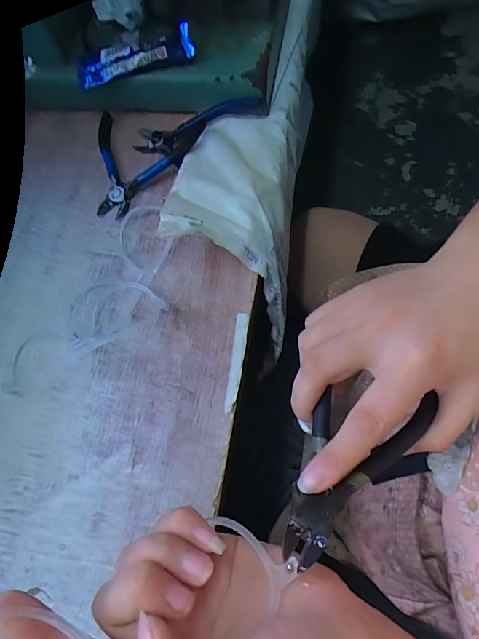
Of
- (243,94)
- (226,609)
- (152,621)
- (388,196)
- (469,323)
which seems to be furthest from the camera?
(388,196)

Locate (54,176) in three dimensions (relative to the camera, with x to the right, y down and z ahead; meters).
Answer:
(-0.185, -0.142, 0.404)

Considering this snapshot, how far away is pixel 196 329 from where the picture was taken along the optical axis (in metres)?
0.327

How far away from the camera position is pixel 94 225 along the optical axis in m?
0.375

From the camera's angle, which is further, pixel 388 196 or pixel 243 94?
pixel 388 196

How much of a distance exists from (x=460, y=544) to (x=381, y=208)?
1129 millimetres

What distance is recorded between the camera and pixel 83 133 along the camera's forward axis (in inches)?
16.17

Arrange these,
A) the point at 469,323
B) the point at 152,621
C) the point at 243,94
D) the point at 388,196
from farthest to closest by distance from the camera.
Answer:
the point at 388,196 → the point at 243,94 → the point at 469,323 → the point at 152,621

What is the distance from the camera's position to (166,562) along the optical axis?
15.9 centimetres

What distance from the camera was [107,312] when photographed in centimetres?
34.3

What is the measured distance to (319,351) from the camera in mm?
208

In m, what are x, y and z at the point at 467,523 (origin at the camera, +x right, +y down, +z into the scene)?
(0.117, 0.104, 0.208)

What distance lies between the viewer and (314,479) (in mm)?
184

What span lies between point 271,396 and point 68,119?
1.900 feet

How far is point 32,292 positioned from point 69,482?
0.166 m

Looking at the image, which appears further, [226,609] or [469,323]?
[469,323]

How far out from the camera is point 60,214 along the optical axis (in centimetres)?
38.6

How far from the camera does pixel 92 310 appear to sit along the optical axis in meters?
0.345

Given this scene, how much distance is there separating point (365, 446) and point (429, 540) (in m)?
0.168

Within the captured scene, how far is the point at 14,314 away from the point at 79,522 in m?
0.183

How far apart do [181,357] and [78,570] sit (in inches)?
6.35

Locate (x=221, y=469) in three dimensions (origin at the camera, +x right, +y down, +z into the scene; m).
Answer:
(-0.013, 0.107, 0.288)

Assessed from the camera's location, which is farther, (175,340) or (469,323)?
(175,340)
